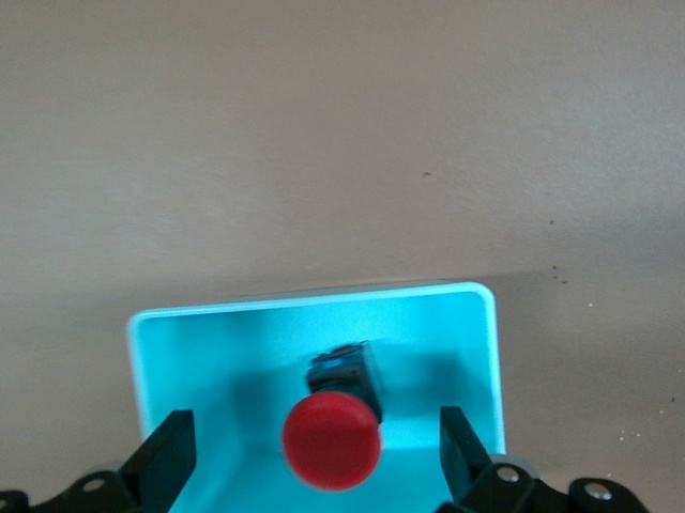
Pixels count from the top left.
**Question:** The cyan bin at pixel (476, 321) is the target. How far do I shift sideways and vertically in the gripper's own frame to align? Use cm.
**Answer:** 6.4 right, 3.7 up

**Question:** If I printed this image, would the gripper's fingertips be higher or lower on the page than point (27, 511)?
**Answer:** higher

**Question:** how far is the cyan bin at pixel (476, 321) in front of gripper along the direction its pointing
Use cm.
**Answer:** 1.0

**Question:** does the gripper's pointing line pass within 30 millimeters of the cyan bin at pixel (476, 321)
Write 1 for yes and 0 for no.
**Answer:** 0

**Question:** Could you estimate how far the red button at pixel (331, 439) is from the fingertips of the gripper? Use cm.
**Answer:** 1.4

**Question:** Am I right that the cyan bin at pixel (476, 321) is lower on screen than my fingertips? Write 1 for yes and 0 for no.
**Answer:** 0

